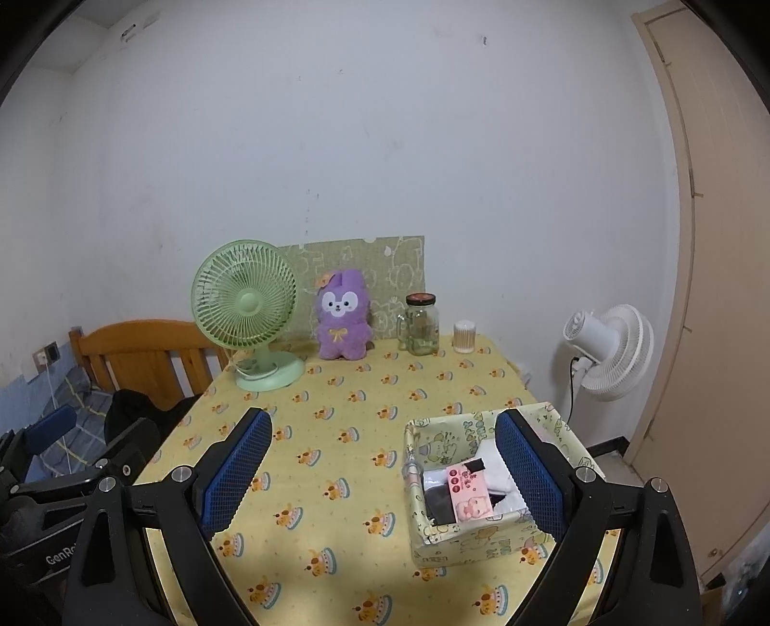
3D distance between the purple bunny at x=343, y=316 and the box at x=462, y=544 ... 568 mm.
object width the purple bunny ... 127 mm.
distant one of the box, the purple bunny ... The purple bunny.
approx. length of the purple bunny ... 224 mm.
